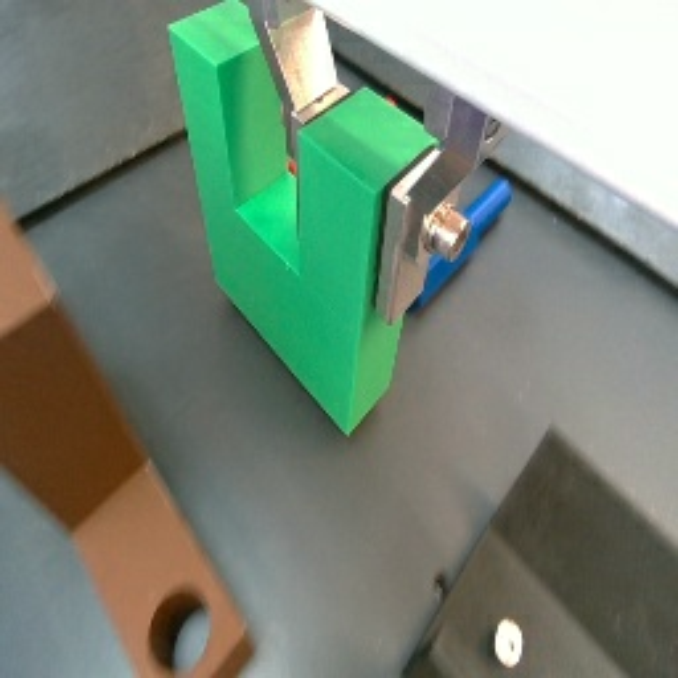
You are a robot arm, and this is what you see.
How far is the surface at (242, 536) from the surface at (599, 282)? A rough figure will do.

approx 23cm

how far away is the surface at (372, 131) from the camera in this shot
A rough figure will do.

Its depth is about 13cm.

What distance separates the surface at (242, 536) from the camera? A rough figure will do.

Its depth is about 17cm.

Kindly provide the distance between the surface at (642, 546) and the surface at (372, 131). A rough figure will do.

Around 14cm, point to point.

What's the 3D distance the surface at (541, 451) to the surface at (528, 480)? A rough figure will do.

Roughly 1cm.

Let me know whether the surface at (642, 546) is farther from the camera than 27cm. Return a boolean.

false

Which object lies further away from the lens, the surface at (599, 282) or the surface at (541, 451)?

My answer is the surface at (599, 282).

